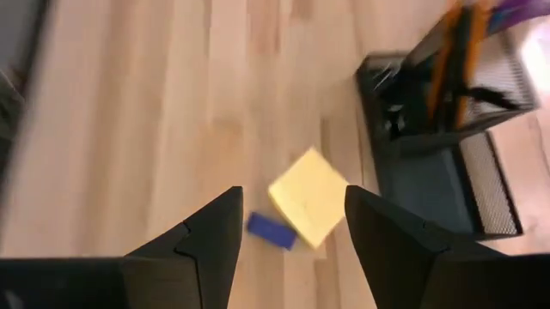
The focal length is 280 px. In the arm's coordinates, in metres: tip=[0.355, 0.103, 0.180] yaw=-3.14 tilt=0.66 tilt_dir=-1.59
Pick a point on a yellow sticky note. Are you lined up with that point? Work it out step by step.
Yellow sticky note: at (308, 189)
Where the gripper would land if lowered straight down: (281, 224)
Gap right in the picture ≈ 0.029 m
Gap up in the picture ≈ 0.036 m
Picture right, in the arm's axes = (cos(yaw), sin(yaw)) = (cos(-3.14), sin(-3.14)) = (-1.000, -0.002)
Picture up, in the arm's axes = (-sin(yaw), cos(yaw)) = (0.002, -1.000)
Move = gap right · picture right + gap up · picture up = 0.029 · (-1.000, -0.002) + 0.036 · (0.002, -1.000) = (-0.029, -0.036) m
Target = tip + move = (0.355, 0.103) + (-0.029, -0.036) = (0.326, 0.067) m
Length of the move = √((-0.029)² + (-0.036)²) = 0.046 m
Lined up (within 0.02 m)? 0.046 ≥ 0.02, so no
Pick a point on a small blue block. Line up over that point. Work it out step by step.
Small blue block: at (262, 227)
Where the gripper would land if lowered straight down: (281, 224)
Gap right in the picture ≈ -0.019 m
Gap up in the picture ≈ -0.003 m
Picture right, in the arm's axes = (cos(yaw), sin(yaw)) = (cos(-3.14), sin(-3.14)) = (-1.000, -0.002)
Picture up, in the arm's axes = (-sin(yaw), cos(yaw)) = (0.002, -1.000)
Move = gap right · picture right + gap up · picture up = -0.019 · (-1.000, -0.002) + (-0.003) · (0.002, -1.000) = (0.019, 0.003) m
Target = tip + move = (0.355, 0.103) + (0.019, 0.003) = (0.374, 0.106) m
Length of the move = √(0.019² + 0.003²) = 0.019 m
Lined up already (within 0.02 m)? 0.019 < 0.02, so yes
